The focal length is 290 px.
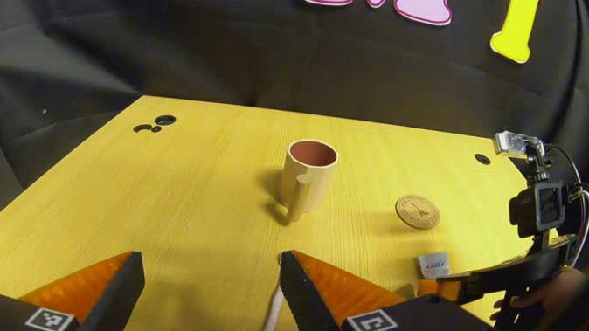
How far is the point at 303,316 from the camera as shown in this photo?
113 millimetres

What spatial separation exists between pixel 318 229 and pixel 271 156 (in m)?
0.200

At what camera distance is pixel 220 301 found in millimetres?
284

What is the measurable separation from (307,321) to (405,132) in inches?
27.74

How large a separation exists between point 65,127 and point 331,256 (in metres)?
0.724

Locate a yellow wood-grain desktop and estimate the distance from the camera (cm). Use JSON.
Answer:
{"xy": [182, 196], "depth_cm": 40.9}

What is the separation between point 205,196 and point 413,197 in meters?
0.380

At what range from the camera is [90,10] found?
1.410 ft

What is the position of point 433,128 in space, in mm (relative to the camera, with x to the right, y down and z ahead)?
(419, -104, 750)

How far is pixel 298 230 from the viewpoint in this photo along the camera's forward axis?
0.402 meters

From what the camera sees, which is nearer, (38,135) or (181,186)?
(181,186)

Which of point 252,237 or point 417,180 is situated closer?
point 252,237

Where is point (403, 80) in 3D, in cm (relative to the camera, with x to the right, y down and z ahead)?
(28.2, -22.1, 63.4)

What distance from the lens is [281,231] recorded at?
397mm

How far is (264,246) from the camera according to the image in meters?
0.366

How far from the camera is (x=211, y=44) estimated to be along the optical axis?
0.555m

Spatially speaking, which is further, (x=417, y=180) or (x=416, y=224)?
(x=417, y=180)

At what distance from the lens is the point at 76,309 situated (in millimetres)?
70
